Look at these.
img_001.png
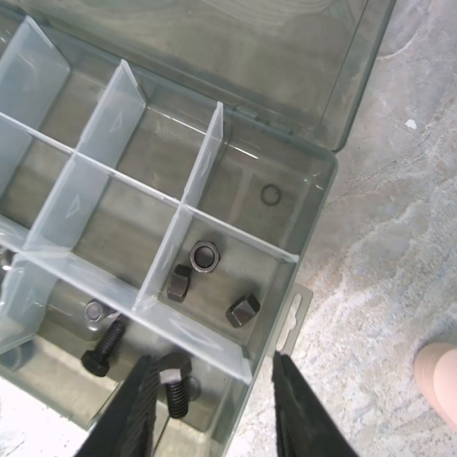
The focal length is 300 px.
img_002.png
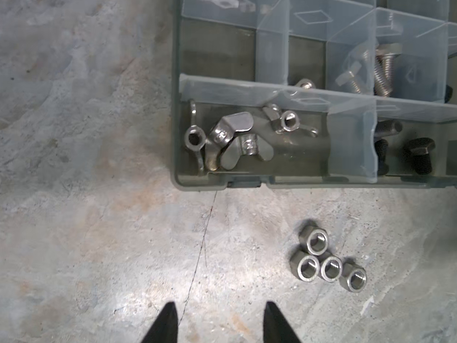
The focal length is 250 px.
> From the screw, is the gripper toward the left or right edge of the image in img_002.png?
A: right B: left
B: left
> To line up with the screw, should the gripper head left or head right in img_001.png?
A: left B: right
A: left
